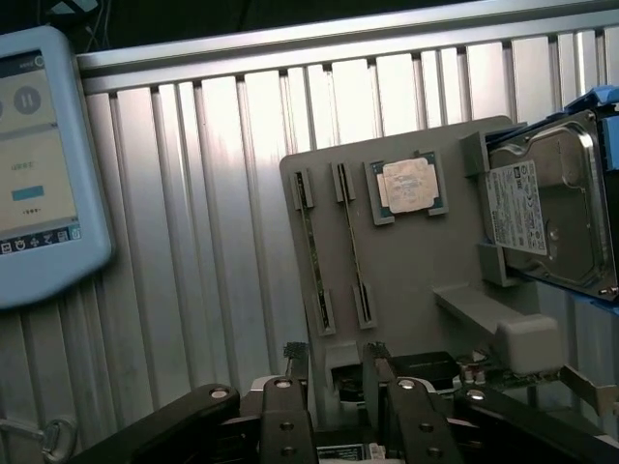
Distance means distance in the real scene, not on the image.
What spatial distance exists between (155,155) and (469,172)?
0.284m

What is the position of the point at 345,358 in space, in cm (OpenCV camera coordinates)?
(3.2, 10.3, 32.3)

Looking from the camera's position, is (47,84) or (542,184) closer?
(542,184)

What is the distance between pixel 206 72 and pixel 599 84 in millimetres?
356

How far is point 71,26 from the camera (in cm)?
121.0

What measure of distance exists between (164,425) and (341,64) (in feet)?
1.088

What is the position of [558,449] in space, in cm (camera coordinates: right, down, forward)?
(5.2, 4.4, 7.8)

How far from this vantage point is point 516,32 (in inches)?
13.17

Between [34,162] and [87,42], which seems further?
[87,42]

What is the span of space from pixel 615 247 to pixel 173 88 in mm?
353

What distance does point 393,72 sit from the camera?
34.1 cm

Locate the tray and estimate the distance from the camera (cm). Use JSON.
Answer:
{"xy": [417, 262], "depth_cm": 34.1}

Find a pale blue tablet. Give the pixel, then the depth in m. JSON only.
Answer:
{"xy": [40, 164], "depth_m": 0.327}

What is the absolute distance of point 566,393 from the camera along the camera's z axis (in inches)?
13.88

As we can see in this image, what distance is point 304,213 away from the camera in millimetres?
327

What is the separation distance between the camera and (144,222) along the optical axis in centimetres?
35.7

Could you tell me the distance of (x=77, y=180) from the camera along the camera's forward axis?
0.324 metres

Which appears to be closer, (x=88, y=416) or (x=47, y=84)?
(x=47, y=84)

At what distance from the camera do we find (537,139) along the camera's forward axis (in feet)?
0.761
